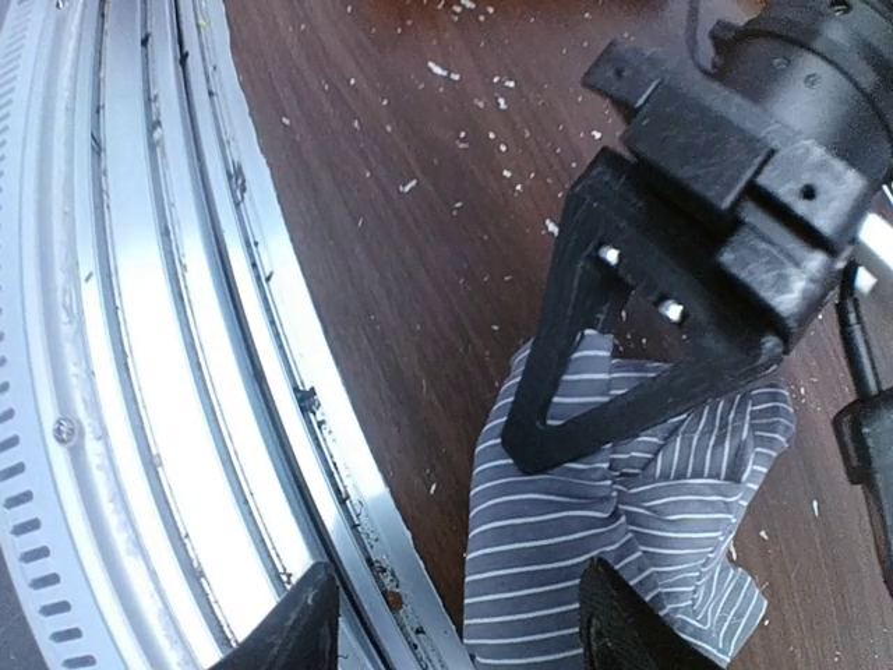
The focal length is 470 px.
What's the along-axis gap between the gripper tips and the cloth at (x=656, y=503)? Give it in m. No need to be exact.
0.04
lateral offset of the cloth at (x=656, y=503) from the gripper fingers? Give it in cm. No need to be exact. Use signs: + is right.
6
